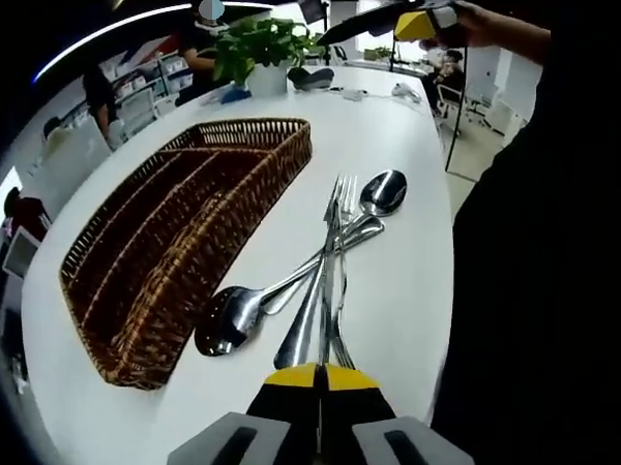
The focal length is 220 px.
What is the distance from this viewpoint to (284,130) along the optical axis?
0.974 feet

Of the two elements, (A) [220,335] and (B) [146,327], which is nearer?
(B) [146,327]

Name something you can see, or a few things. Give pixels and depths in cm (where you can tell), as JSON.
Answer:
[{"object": "wicker cutlery basket", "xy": [277, 167], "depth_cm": 22.4}, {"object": "fork", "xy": [346, 202], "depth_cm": 23.1}, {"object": "white table", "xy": [378, 114], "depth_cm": 44.3}, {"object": "potted plant", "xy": [264, 41]}, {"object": "knife", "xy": [302, 329], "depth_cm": 14.2}]

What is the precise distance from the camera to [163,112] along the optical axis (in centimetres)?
199.0

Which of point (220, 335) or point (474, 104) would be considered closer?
point (220, 335)

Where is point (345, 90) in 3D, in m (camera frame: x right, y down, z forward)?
(0.091, -0.412, 0.526)

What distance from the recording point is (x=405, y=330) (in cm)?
13.9

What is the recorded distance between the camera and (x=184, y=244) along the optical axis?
201mm

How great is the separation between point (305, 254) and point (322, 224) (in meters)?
0.038

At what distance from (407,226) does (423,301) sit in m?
0.081

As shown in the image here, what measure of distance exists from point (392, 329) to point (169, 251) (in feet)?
0.733

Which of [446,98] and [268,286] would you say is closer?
[268,286]

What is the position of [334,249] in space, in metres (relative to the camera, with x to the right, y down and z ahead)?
(0.021, 0.015, 0.189)

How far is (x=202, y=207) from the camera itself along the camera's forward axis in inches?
9.26

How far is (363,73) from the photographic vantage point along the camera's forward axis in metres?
1.030

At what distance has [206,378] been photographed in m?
0.120

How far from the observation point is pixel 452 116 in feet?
9.025

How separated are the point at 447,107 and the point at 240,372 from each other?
3202 millimetres
